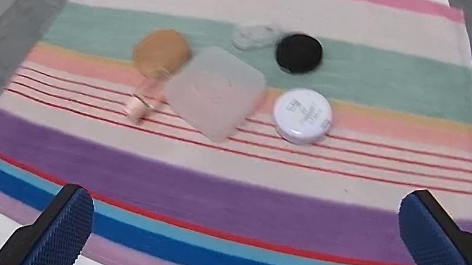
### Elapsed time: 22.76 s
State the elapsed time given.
22.76 s

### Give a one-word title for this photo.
Tabletop

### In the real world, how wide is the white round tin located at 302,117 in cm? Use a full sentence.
To grasp the white round tin located at 302,117, the gripper must open about 5.8 centimetres.

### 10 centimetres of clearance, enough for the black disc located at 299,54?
yes

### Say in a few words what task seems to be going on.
Picking up small objects

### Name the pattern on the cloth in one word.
Stripes

